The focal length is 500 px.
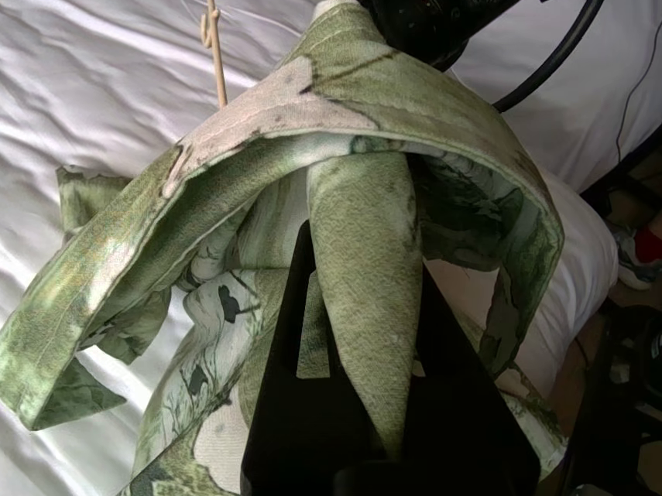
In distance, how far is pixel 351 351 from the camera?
77 millimetres

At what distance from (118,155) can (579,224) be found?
0.500 meters

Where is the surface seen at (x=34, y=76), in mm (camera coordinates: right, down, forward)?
(-271, -156, 443)

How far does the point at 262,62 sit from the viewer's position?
53.8 cm

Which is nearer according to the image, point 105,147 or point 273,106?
point 273,106

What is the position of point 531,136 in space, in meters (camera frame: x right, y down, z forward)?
(0.435, -0.243, 1.122)

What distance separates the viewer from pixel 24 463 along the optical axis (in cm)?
29.7

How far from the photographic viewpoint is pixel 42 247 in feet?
1.214

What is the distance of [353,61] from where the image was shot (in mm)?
91

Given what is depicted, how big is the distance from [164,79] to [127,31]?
0.073 m

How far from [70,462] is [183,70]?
0.364 m

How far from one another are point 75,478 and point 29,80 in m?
0.346

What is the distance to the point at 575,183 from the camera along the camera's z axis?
1.168m

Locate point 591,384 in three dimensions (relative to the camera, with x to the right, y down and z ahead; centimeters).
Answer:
(24.1, 12.7, 47.7)

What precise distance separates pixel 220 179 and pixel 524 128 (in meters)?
1.143

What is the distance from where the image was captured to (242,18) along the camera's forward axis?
0.558 meters

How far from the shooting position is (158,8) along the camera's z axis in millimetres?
526

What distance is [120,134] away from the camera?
1.434 feet

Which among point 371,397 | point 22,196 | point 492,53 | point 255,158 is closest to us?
point 371,397

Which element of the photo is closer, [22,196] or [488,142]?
[488,142]

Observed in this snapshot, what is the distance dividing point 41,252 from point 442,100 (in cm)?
36.6

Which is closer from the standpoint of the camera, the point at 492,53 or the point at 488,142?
the point at 488,142

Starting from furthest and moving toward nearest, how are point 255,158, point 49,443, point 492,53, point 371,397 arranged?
point 492,53
point 49,443
point 255,158
point 371,397
